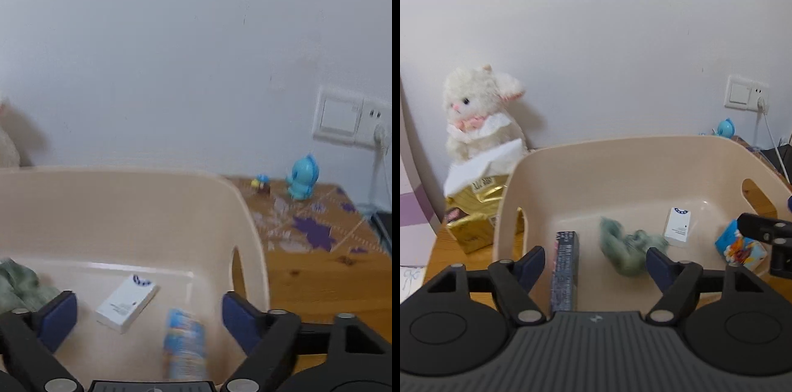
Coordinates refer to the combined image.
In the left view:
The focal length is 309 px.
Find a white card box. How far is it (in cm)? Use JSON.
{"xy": [127, 304], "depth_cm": 28.7}
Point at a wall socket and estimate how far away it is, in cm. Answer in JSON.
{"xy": [374, 121], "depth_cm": 43.8}
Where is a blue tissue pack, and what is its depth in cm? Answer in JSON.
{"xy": [185, 343], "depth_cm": 23.7}
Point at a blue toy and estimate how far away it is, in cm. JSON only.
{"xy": [303, 177], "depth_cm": 45.2}
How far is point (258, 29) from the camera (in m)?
0.384
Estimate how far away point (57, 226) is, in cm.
31.9
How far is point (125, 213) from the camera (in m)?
0.305
